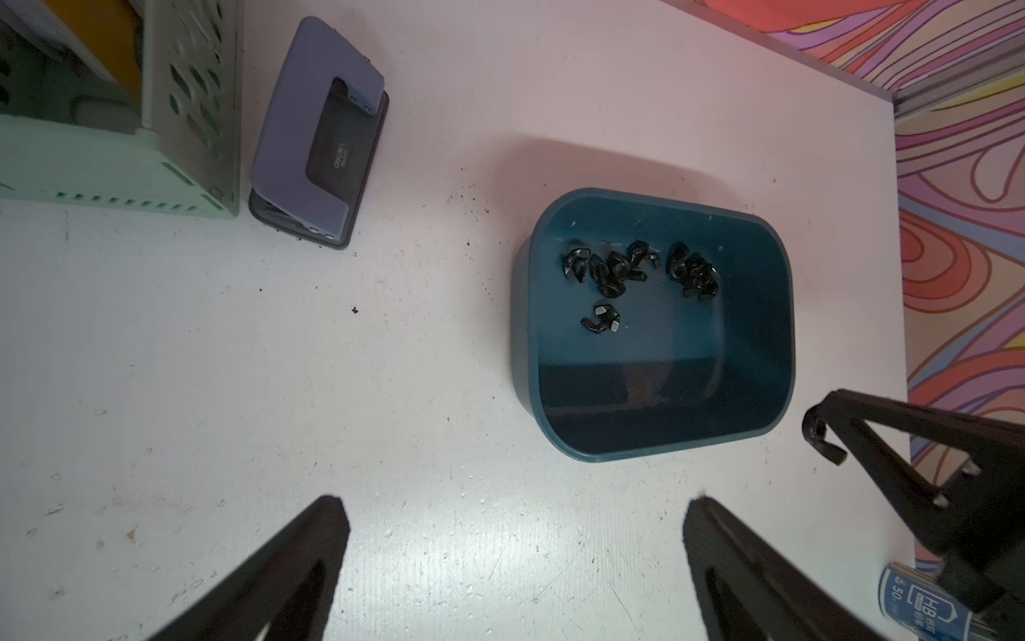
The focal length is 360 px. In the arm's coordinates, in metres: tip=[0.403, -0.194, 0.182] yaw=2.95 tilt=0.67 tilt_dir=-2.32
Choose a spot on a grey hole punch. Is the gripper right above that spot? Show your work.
Grey hole punch: at (297, 192)
Going straight down, the gripper lands at: (420, 413)
Error right in the picture ≈ -0.072 m
Error up in the picture ≈ 0.119 m
Picture right, in the arm's axes = (cos(yaw), sin(yaw)) = (cos(2.95), sin(2.95)) = (-0.982, 0.190)
Picture up, in the arm's axes = (-sin(yaw), cos(yaw)) = (-0.190, -0.982)
Move = error right × picture right + error up × picture up = -0.072 × (-0.982, 0.190) + 0.119 × (-0.190, -0.982) = (0.048, -0.131) m
New position = tip + move = (0.403, -0.194) + (0.048, -0.131) = (0.451, -0.325) m
Distance to move = √(0.048² + (-0.131)²) = 0.140 m
Lined up (within 0.02 m)? 0.140 ≥ 0.02, so no
